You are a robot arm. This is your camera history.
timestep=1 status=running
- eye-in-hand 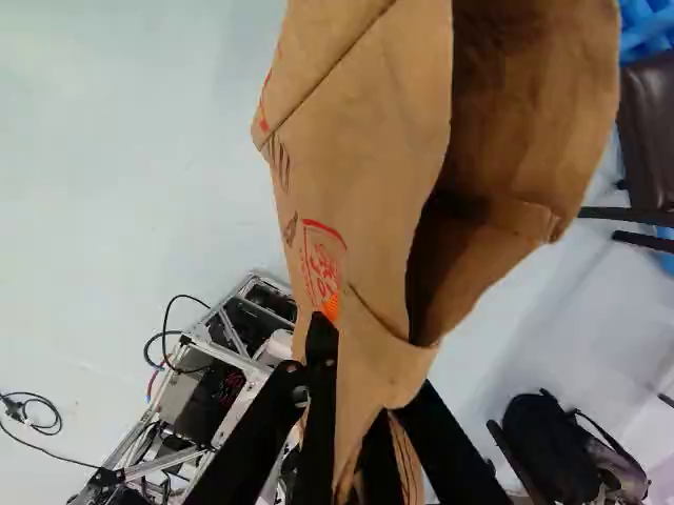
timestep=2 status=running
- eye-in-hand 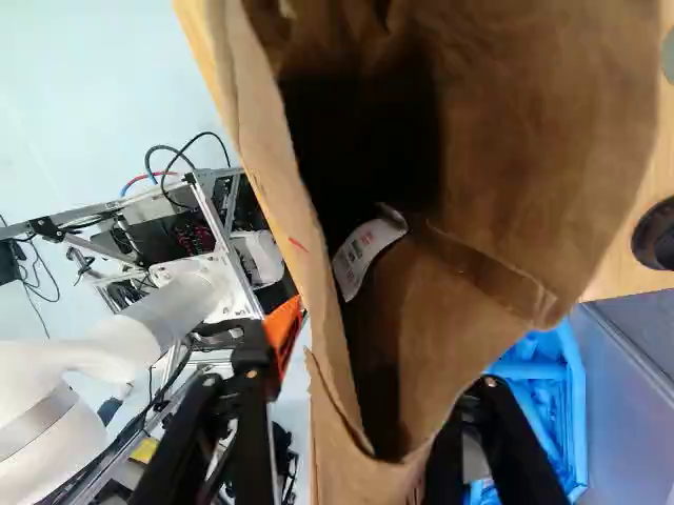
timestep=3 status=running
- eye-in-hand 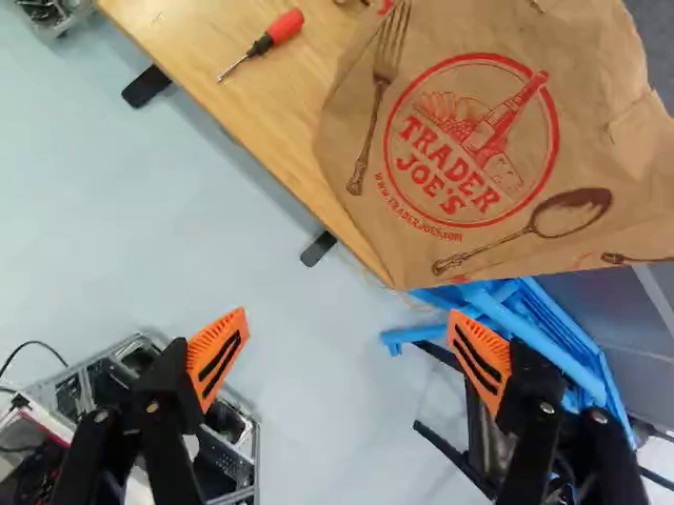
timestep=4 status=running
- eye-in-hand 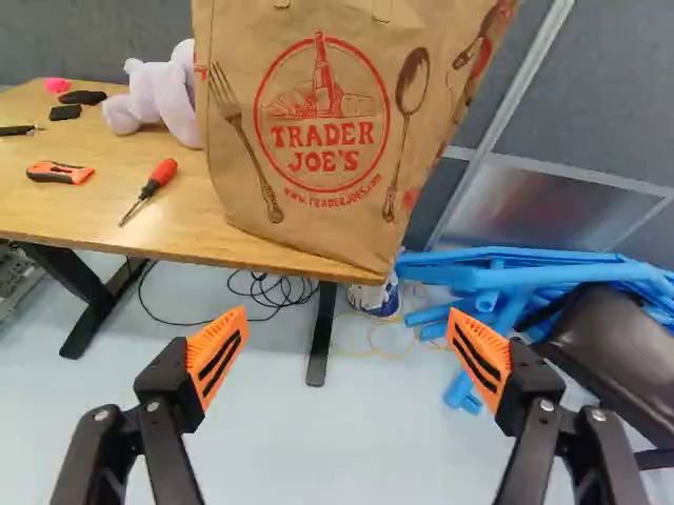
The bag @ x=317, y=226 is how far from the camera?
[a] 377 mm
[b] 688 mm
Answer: [a] 377 mm
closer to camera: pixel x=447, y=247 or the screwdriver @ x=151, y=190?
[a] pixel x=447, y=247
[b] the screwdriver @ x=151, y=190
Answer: [b] the screwdriver @ x=151, y=190
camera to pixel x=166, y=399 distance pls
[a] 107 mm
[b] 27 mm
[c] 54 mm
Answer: [a] 107 mm
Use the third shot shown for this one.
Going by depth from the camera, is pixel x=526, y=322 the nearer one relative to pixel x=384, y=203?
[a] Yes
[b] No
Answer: [b] No
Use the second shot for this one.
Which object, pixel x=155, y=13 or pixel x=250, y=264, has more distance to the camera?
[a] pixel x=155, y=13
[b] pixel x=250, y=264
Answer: [a] pixel x=155, y=13
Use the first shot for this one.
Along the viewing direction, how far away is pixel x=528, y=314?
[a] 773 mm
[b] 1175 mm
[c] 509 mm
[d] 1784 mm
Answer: [b] 1175 mm
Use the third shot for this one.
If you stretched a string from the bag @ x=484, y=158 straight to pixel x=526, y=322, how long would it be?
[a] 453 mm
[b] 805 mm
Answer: [b] 805 mm
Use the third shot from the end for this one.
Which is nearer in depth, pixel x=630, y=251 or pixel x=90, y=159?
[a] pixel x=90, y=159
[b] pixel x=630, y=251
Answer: [b] pixel x=630, y=251
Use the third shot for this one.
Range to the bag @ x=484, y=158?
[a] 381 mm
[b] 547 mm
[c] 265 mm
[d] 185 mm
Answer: [c] 265 mm
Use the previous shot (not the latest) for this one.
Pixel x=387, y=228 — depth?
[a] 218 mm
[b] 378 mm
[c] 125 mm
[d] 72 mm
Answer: [b] 378 mm
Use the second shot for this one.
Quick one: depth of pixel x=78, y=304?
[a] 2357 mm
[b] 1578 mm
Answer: [b] 1578 mm
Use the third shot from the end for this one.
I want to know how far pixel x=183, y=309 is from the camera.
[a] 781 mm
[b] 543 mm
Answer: [b] 543 mm
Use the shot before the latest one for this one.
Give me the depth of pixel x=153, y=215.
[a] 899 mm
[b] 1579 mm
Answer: [a] 899 mm
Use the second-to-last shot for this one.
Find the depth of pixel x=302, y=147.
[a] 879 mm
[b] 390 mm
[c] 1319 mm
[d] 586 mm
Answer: [b] 390 mm
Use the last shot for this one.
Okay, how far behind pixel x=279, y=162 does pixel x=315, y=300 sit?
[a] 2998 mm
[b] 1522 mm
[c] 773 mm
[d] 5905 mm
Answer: [c] 773 mm
